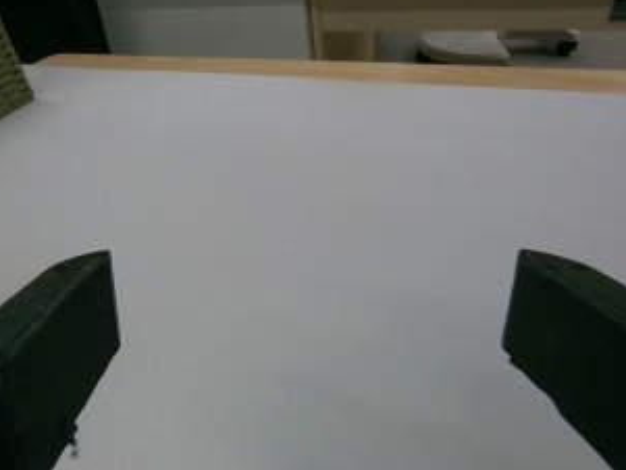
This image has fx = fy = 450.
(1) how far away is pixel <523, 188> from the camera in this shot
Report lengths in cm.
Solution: ~27.7 cm
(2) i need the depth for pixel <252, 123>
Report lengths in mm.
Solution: ~379 mm
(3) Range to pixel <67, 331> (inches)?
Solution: ~2.8 in
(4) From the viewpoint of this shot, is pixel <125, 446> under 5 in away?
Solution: No
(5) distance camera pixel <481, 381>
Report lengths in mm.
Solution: ~184 mm
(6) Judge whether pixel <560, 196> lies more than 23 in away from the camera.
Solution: No
